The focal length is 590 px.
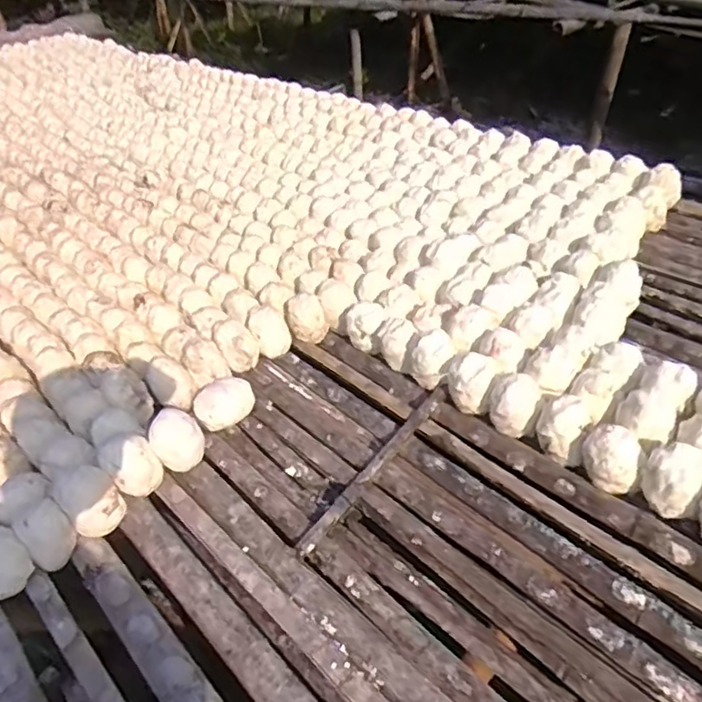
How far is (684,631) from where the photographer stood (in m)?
0.697

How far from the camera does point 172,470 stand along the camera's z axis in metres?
0.892

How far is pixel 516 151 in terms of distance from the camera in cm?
167.8

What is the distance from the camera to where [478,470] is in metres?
0.906

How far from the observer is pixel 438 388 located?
1038 millimetres

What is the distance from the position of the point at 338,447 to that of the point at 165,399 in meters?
0.324

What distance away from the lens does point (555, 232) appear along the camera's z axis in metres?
1.307

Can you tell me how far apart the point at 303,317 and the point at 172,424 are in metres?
0.380

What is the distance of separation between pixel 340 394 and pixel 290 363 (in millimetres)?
142

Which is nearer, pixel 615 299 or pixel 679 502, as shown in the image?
pixel 679 502

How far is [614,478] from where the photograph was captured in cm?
84.0

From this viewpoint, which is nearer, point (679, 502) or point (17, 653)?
point (17, 653)

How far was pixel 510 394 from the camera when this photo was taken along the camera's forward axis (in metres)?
0.935

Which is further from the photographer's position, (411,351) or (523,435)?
(411,351)

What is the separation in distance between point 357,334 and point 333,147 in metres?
0.940

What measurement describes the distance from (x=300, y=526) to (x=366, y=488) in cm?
11.3

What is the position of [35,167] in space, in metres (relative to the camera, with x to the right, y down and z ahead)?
(-1.021, -0.592, 1.897)

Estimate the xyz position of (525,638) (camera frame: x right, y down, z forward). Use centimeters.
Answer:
(20.9, 34.4, 71.3)

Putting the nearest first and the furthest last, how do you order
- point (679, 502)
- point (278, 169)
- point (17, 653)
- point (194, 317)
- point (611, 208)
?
point (17, 653)
point (679, 502)
point (194, 317)
point (611, 208)
point (278, 169)

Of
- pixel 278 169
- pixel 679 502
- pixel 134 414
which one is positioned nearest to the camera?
pixel 679 502

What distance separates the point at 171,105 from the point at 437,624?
2309 mm

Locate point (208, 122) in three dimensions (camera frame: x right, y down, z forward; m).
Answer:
(-0.513, -0.820, 2.135)

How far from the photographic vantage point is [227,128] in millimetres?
2077
